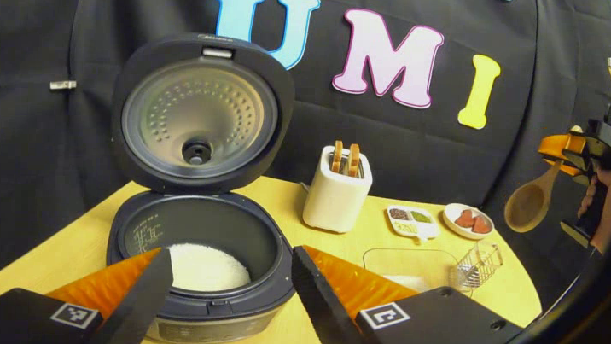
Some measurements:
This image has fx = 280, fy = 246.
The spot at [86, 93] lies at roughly 701 millimetres from the camera.
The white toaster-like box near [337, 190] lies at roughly 610 millimetres from the camera.
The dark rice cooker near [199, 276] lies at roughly 377 millimetres from the camera.
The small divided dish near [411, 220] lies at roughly 759 millimetres from the camera.
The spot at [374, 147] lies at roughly 898 millimetres from the camera.
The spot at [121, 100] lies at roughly 261 millimetres from the camera.
